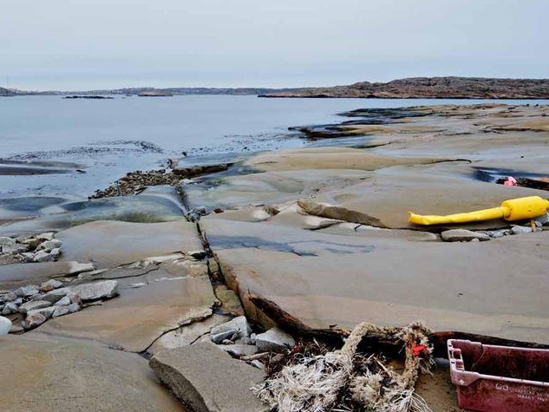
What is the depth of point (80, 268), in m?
6.074
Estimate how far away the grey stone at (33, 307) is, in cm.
476.2
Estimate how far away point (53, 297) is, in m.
5.051
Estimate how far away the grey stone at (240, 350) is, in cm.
346.7
